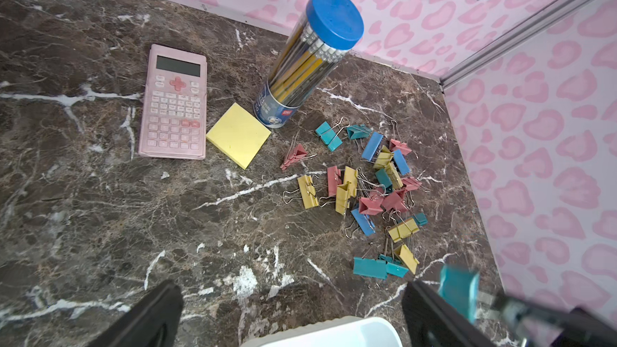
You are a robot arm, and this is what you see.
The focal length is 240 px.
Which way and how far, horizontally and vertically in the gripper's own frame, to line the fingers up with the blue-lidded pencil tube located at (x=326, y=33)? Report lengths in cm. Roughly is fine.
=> You'd move 4 cm right and 9 cm up.
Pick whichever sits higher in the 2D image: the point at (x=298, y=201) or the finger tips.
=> In the 2D image, the point at (x=298, y=201) appears higher than the finger tips.
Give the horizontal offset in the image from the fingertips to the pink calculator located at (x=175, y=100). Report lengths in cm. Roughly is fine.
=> Close to 17 cm left.
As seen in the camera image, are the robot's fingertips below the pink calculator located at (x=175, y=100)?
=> Yep.
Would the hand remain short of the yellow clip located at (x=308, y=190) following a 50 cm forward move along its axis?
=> Nope
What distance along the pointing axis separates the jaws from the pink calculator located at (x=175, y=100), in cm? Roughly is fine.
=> Around 27 cm to go.
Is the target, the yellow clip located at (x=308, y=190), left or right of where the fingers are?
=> That's right.
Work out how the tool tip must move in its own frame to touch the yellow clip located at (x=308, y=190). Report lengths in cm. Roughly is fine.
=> Shift 3 cm right, 12 cm down and 25 cm forward.
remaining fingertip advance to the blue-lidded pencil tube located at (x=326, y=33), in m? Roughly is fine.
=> It's 0.21 m.
